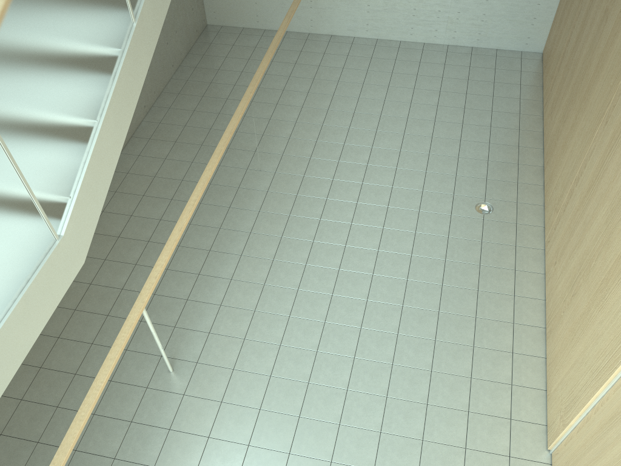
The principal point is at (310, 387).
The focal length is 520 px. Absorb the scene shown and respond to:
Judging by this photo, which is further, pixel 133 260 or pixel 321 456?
pixel 133 260

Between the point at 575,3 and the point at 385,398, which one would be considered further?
the point at 575,3

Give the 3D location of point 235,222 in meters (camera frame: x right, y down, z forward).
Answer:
(-0.76, -1.68, 5.26)

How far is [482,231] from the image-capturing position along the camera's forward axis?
5.10 metres

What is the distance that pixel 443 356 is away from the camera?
433 cm

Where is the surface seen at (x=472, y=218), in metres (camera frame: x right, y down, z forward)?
(1.63, -1.71, 5.21)

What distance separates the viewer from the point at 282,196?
17.9 feet

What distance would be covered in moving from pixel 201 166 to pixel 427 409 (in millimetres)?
3792

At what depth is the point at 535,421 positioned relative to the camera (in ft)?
13.1

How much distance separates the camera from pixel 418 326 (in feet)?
14.8

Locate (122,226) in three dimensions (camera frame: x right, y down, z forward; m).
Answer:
(-1.93, -1.64, 5.27)

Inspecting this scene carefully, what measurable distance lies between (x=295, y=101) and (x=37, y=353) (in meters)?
4.36

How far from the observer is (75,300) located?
4763 mm

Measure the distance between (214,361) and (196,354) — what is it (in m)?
0.18

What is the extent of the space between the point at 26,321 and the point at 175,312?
2.04 m

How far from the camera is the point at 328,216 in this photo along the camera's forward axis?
5.27 meters

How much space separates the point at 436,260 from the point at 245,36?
4.90 meters

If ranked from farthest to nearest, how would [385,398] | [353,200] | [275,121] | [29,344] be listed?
[275,121], [353,200], [385,398], [29,344]

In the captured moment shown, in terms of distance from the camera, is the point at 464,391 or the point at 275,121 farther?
the point at 275,121

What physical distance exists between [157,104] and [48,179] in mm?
4528

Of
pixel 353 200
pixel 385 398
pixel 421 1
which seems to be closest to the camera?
pixel 385 398

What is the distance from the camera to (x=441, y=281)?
15.7 feet

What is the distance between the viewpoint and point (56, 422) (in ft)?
13.4
